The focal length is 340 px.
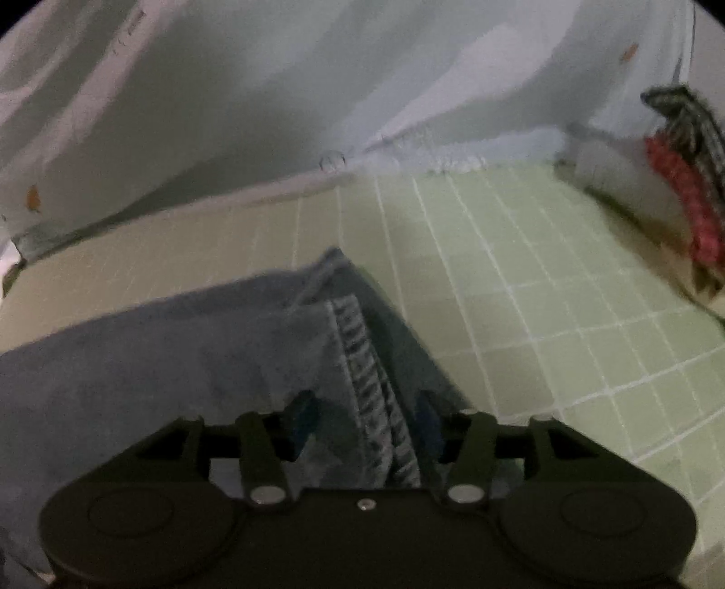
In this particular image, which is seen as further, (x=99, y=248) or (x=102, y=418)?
(x=99, y=248)

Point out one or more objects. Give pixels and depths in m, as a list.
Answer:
- green cutting mat [567, 326]: 0.191 m

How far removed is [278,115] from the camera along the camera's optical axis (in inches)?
11.49

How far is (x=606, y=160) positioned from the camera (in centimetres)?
24.6

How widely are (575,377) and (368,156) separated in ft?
0.928

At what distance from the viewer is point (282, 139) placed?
0.315 meters

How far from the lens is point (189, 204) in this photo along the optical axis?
0.343 meters

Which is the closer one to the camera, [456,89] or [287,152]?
[456,89]

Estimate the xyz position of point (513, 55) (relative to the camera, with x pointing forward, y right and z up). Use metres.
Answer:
(0.242, 0.146, 0.260)

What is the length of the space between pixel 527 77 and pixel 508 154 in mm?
96

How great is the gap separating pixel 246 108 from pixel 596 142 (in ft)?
1.190

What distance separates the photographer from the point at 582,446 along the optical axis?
0.224 ft

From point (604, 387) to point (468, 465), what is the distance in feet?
0.496

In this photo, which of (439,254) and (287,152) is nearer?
(439,254)

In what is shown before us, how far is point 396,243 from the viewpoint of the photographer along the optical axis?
25.7 centimetres

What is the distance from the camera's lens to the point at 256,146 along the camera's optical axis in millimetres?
315

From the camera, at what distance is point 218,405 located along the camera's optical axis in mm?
162

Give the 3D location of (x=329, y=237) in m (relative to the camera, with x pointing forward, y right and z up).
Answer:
(0.271, -0.033, 0.063)
